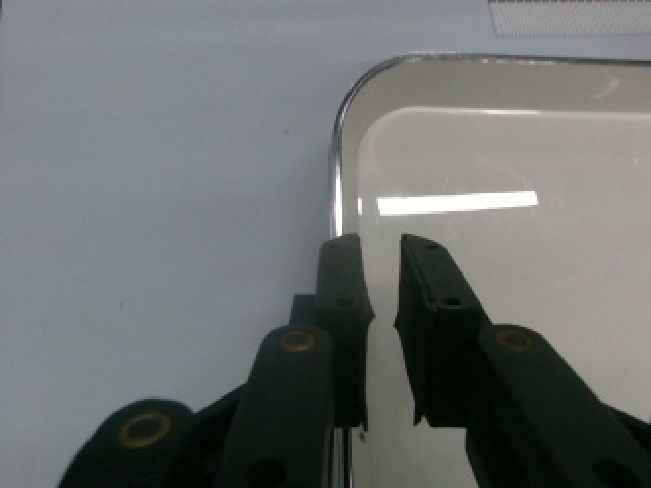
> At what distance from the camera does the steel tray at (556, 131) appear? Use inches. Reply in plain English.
The camera is separated from the steel tray at (556, 131) by 6.2 inches.
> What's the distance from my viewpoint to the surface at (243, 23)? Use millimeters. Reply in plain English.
In this image, the depth of the surface at (243, 23) is roughly 161 millimeters.
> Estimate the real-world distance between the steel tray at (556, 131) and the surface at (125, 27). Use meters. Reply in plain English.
The actual distance between the steel tray at (556, 131) and the surface at (125, 27) is close to 0.159 meters.
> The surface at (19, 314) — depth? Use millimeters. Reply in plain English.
The camera is separated from the surface at (19, 314) by 135 millimeters.
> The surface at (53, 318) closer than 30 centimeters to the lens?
yes
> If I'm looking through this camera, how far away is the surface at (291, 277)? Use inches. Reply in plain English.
The surface at (291, 277) has a depth from the camera of 5.6 inches.
